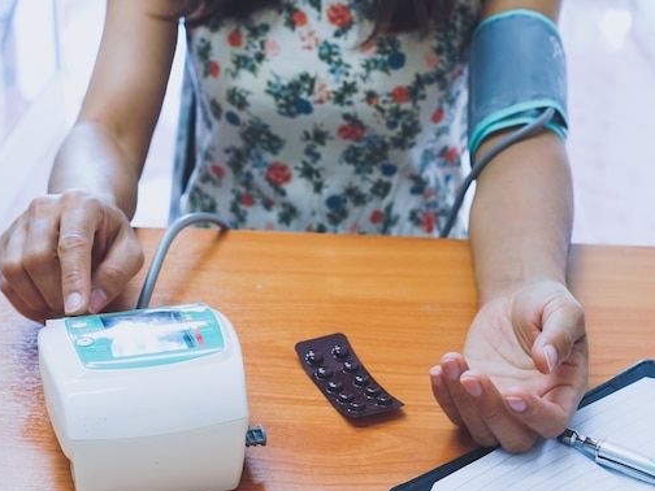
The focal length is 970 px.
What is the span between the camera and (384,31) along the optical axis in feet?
3.58

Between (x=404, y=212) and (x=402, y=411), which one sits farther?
(x=404, y=212)

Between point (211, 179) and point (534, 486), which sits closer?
point (534, 486)

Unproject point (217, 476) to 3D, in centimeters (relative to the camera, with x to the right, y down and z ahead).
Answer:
(-7, 15, 61)

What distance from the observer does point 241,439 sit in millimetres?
610

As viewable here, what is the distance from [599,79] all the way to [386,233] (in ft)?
7.57

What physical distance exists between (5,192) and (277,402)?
188 cm

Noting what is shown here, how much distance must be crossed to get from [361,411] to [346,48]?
54 cm

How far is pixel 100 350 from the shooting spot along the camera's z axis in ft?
2.03

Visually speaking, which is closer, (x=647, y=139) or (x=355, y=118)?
(x=355, y=118)

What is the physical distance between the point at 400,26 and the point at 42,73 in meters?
1.98

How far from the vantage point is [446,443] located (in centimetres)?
68

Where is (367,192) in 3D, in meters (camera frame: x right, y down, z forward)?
(0.05, -0.06, 1.20)

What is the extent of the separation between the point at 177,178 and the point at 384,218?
272mm

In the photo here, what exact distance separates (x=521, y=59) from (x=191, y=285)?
42 cm

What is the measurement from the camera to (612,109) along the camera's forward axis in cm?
311

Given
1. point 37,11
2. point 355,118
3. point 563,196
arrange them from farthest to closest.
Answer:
point 37,11 > point 355,118 > point 563,196

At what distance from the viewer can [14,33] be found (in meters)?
2.64

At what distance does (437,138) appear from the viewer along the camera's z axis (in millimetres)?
1205

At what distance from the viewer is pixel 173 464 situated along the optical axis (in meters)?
0.60

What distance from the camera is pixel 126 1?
41.8 inches

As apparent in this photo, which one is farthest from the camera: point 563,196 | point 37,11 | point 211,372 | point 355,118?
point 37,11

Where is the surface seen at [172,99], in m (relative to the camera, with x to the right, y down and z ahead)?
(-0.48, -0.45, 2.97)
